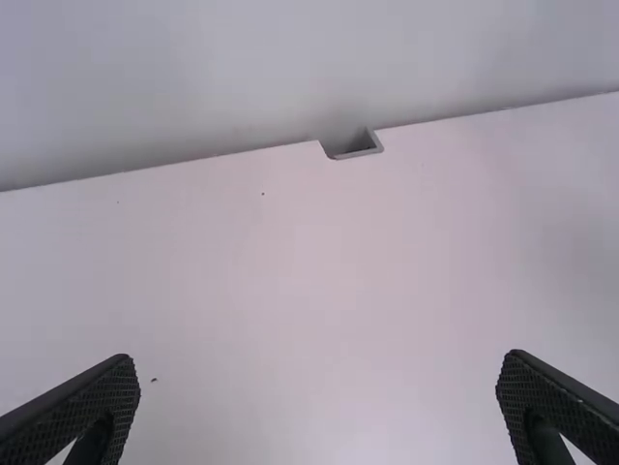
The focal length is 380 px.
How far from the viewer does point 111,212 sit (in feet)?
1.014

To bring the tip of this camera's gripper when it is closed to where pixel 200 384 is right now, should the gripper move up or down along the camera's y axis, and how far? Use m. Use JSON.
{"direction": "down", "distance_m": 0.066}

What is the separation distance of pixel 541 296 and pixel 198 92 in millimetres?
358

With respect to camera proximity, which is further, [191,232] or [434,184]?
[434,184]

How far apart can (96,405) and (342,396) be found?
21.7 cm

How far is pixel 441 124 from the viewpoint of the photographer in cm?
44.9

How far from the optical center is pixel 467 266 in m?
0.348

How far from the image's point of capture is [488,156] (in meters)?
0.434

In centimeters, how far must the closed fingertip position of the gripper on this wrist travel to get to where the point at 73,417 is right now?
5.3

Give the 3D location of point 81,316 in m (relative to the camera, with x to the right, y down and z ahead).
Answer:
(-0.166, 0.056, 0.263)

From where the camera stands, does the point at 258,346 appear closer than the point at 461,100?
Yes

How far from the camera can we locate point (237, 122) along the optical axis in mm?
367

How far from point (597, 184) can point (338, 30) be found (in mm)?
355

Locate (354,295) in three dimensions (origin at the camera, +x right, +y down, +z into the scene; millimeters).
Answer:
(30, 49, 311)

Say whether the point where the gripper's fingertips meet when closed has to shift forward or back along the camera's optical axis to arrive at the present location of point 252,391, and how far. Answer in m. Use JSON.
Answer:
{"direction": "forward", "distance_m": 0.164}

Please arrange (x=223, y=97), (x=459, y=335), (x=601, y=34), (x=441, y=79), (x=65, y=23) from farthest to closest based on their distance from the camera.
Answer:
(x=601, y=34) > (x=441, y=79) > (x=223, y=97) > (x=459, y=335) > (x=65, y=23)

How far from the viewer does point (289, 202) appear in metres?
0.348

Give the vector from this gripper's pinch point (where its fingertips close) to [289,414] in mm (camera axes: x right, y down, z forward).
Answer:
(-20, 87, 162)

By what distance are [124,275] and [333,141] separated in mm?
266

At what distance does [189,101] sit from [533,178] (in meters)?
0.376

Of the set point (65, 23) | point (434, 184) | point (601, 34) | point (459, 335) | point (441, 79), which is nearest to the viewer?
point (65, 23)

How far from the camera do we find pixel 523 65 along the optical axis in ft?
1.513

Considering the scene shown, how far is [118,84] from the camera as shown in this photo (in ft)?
0.958

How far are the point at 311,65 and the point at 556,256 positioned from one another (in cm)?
30.3

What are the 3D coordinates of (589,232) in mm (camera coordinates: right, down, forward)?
(291, -4, 401)

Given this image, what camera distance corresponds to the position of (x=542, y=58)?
1.521ft

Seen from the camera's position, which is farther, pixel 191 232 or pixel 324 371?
pixel 191 232
